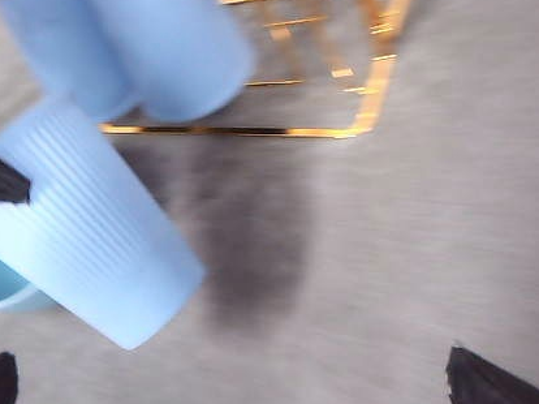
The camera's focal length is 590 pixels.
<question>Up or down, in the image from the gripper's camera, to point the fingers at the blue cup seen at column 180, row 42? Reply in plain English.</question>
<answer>The gripper, to aim squarely at the blue cup seen at column 180, row 42, must move in the image up.</answer>
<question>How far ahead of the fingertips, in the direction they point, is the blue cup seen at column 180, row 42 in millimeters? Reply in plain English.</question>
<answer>To be level with the blue cup seen at column 180, row 42, the gripper must still advance 254 millimeters.</answer>
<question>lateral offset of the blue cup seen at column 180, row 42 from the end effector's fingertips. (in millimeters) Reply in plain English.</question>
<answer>Seen from the wrist camera, the blue cup seen at column 180, row 42 is offset from the fingertips by 31 millimeters left.</answer>
